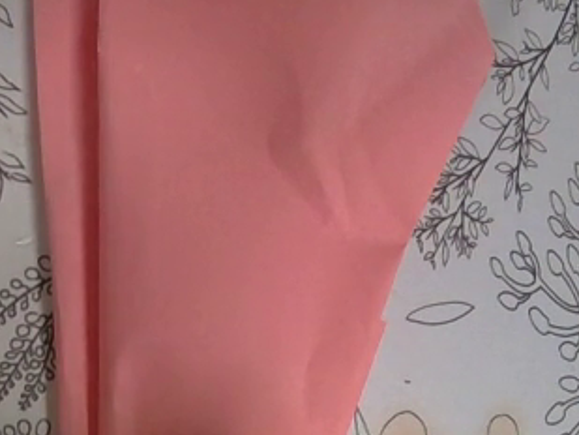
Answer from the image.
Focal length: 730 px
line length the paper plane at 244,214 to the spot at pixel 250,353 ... 0.019 m
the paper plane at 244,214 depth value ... 0.101 m
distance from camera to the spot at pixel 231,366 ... 0.098 m
